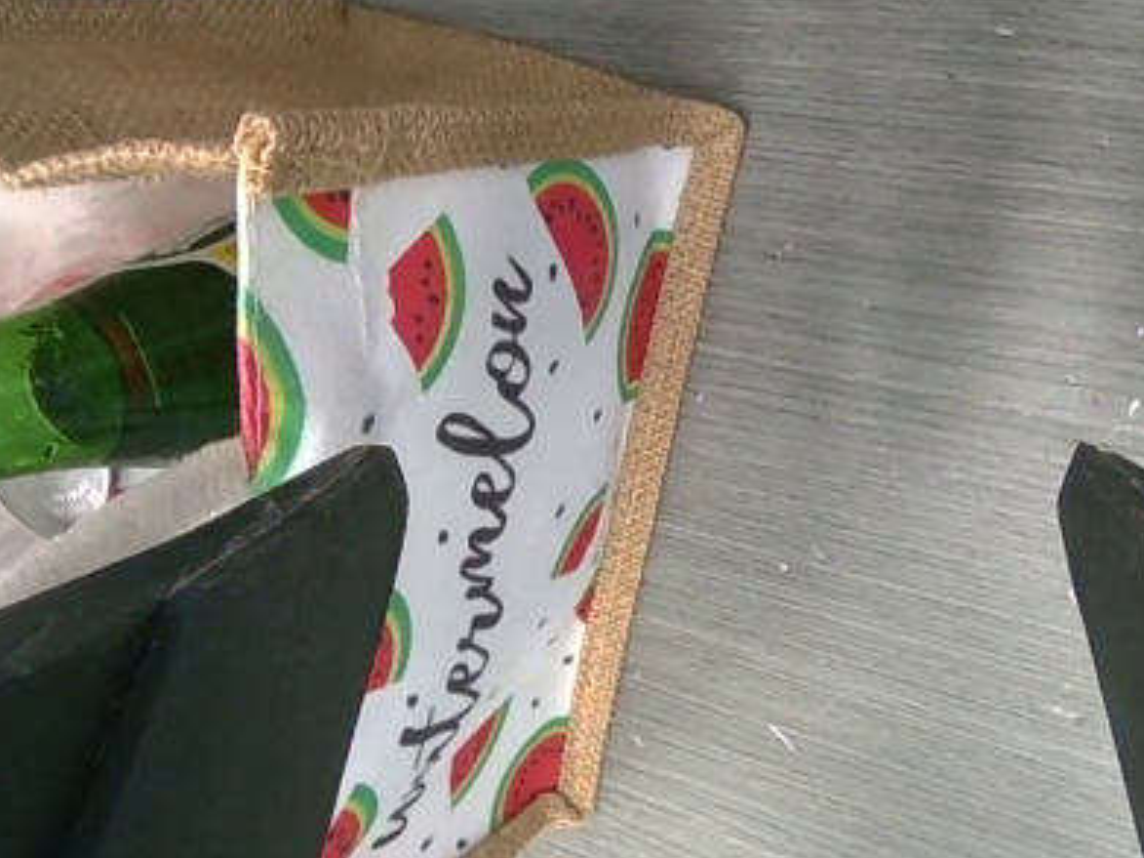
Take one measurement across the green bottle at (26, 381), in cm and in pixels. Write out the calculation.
Actual size ≈ 2.6 cm
Edges: (12, 316), (45, 470)
Apparent size = √((45 − 12)² + (470 − 316)²) = 157 px
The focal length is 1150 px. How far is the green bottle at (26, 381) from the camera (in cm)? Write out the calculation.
Depth = focal length × actual size / apparent size = 1150 × 2.6 / 157 = 19.0 cm
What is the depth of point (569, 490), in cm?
28.0
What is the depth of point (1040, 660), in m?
0.285
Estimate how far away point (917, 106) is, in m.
0.275
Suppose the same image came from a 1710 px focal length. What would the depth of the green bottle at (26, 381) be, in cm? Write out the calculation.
Depth = focal length × actual size / apparent size = 1710 × 2.6 / 157 = 28.3 cm
